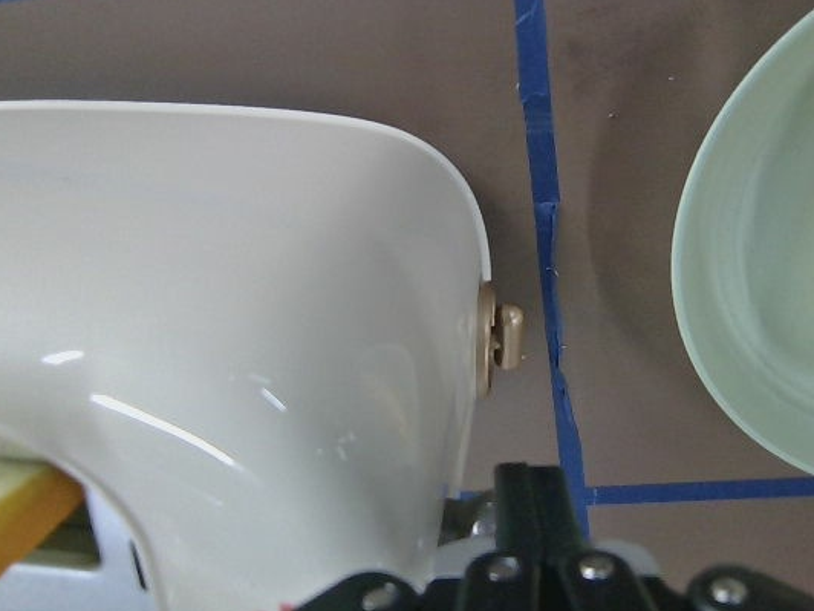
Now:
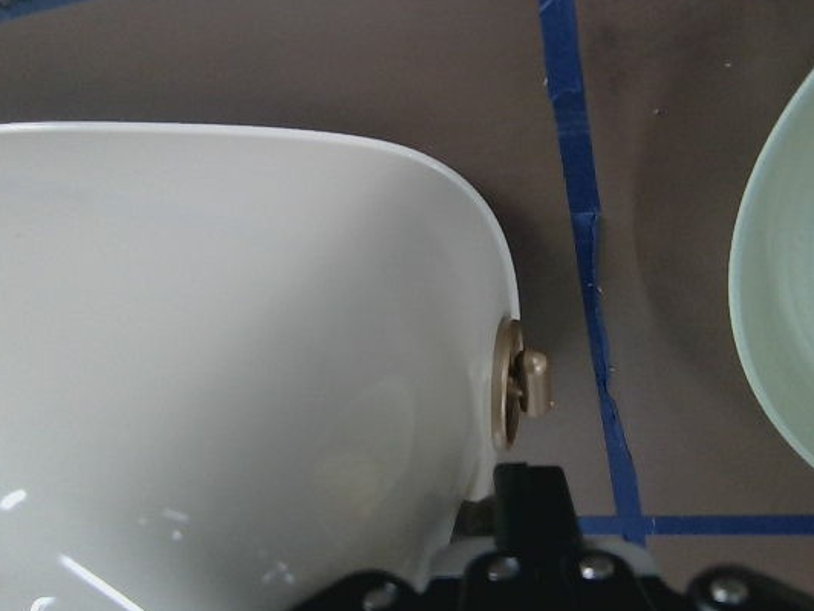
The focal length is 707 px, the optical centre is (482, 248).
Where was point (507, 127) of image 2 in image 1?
[482, 124]
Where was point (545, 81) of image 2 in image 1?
[518, 85]
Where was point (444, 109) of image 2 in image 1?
[427, 106]
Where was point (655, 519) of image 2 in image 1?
[597, 490]
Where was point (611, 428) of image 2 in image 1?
[560, 402]
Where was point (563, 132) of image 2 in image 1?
[531, 130]
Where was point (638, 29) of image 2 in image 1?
[599, 44]
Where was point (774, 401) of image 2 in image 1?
[705, 368]
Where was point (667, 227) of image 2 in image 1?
[617, 217]
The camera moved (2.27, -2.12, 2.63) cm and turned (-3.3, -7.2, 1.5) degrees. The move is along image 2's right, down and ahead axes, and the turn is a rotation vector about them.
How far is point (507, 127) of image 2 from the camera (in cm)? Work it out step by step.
In image 1: (482, 124)
Lens distortion: small
Corrected for the turn = (482, 124) rotated by (3.3, 7.2, -1.5) degrees = (568, 79)
Parallax in x = 568 - 507 = 61 px
Pixels from centre = 568 - 482 = 86 px
Depth = (focal length × move right - pixels from centre × move ahead) / parallax = (707 × 2.27 - 86 × 2.63) / 61 = (1604.89 - 226.18) / 61 = 1378.71 / 61 = 22.6 cm
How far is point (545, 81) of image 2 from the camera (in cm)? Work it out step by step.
In image 1: (518, 85)
Lens distortion: small
Corrected for the turn = (518, 85) rotated by (3.3, 7.2, -1.5) degrees = (604, 37)
Parallax in x = 604 - 545 = 59 px
Pixels from centre = 604 - 482 = 122 px
Depth = (focal length × move right - pixels from centre × move ahead) / parallax = (707 × 2.27 - 122 × 2.63) / 59 = (1604.89 - 320.86) / 59 = 1284.03 / 59 = 21.8 cm
